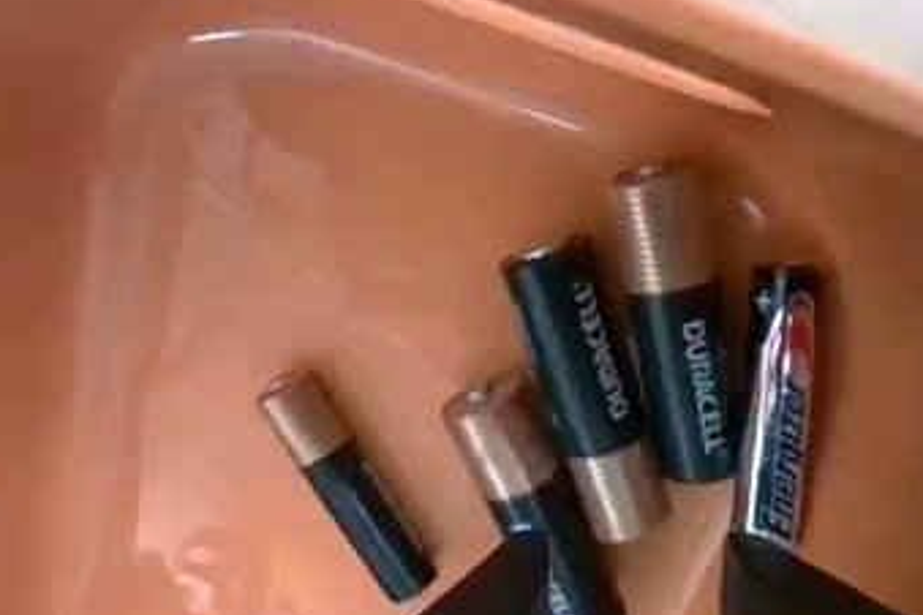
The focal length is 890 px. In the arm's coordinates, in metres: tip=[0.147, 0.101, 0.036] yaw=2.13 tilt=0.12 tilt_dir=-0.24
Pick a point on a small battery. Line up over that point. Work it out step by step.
Small battery: pixel (295, 404)
Where the gripper would land: (644, 435)
Error right in the picture ≈ -0.058 m
Error up in the picture ≈ 0.002 m
Picture right, in the arm's axes = (cos(yaw), sin(yaw)) = (cos(2.13), sin(2.13)) = (-0.531, 0.848)
Picture up, in the arm's axes = (-sin(yaw), cos(yaw)) = (-0.848, -0.531)
Move = error right × picture right + error up × picture up = -0.058 × (-0.531, 0.848) + 0.002 × (-0.848, -0.531) = (0.029, -0.050) m
New position = tip + move = (0.147, 0.101) + (0.029, -0.050) = (0.176, 0.051) m
Distance to move = √(0.029² + (-0.050)²) = 0.058 m
Lined up already (within 0.02 m)? 0.058 ≥ 0.02, so no
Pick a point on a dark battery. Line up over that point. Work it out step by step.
Dark battery: pixel (657, 208)
Where the gripper would land: (644, 435)
Error right in the picture ≈ 0.000 m
Error up in the picture ≈ 0.036 m
Picture right, in the arm's axes = (cos(yaw), sin(yaw)) = (cos(2.13), sin(2.13)) = (-0.531, 0.848)
Picture up, in the arm's axes = (-sin(yaw), cos(yaw)) = (-0.848, -0.531)
Move = error right × picture right + error up × picture up = 0.000 × (-0.531, 0.848) + 0.036 × (-0.848, -0.531) = (-0.031, -0.019) m
New position = tip + move = (0.147, 0.101) + (-0.031, -0.019) = (0.116, 0.082) m
Distance to move = √((-0.031)² + (-0.019)²) = 0.036 m
Lined up already (within 0.02 m)? 0.036 ≥ 0.02, so no
